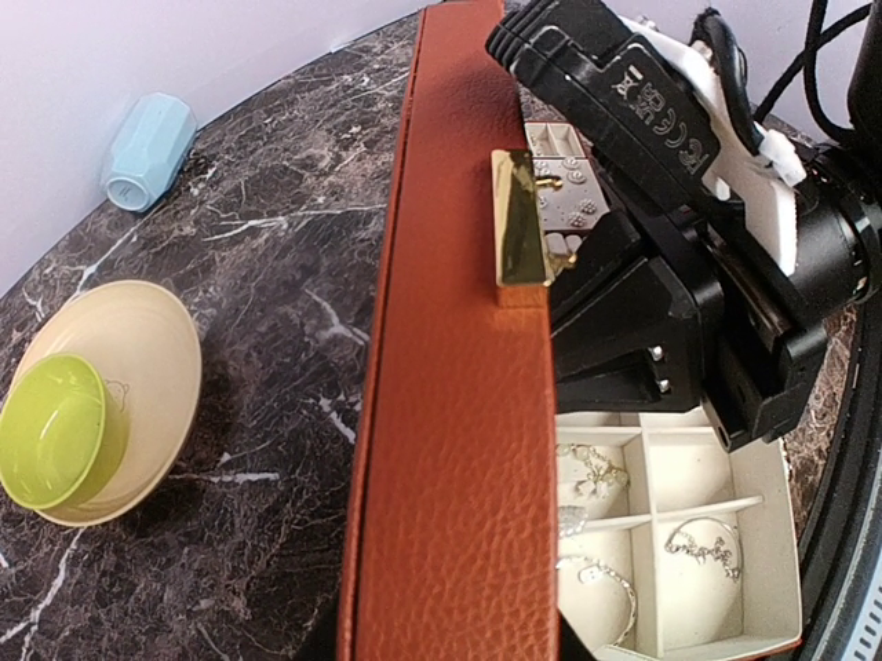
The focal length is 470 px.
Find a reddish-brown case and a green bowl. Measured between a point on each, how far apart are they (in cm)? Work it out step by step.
Reddish-brown case: at (448, 572), depth ≈ 5.7 cm
Green bowl: at (62, 423), depth ≈ 27.9 cm
Gap across the image ≈ 28.3 cm
Depth gap = 27.9 − 5.7 = 22.2 cm
Straight-line distance = √(gap across the image² + depth gap²) = √(28.3² + 22.2²) = 36.0 cm
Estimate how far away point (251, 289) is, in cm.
35.9
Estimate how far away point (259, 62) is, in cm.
51.2
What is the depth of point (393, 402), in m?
0.07
